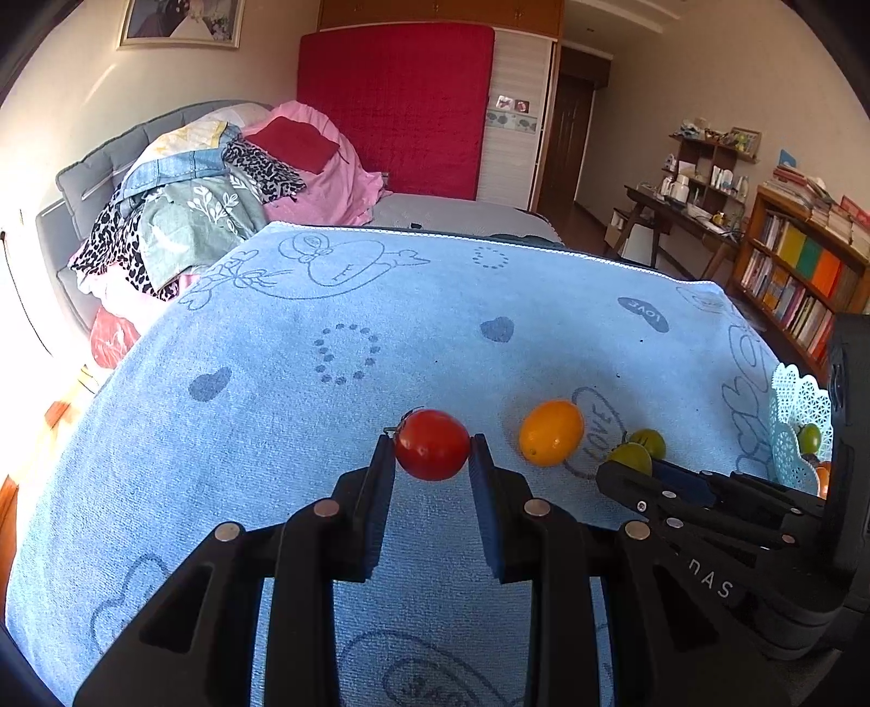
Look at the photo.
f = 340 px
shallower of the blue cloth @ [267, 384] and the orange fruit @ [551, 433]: orange fruit
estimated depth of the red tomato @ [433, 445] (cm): 11.2
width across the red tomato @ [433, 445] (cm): 2.7
